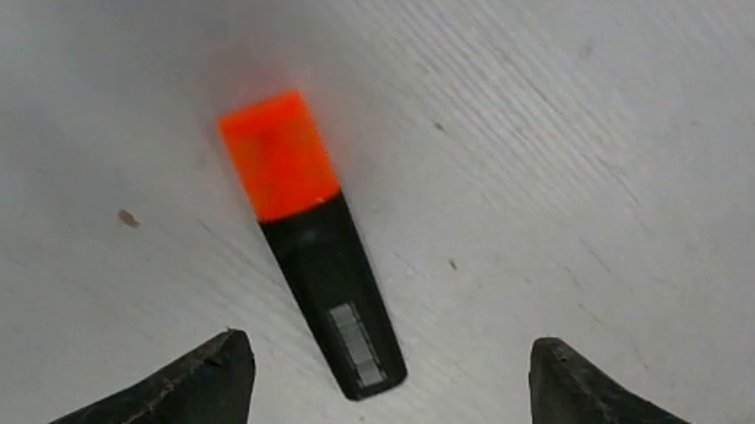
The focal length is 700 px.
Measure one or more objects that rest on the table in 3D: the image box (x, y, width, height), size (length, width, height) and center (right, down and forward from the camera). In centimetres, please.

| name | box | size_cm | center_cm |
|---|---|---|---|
| orange and black highlighter | [219, 90, 188, 309] | [10.1, 2.6, 1.7] | [-1.7, 1.4, 22.2] |

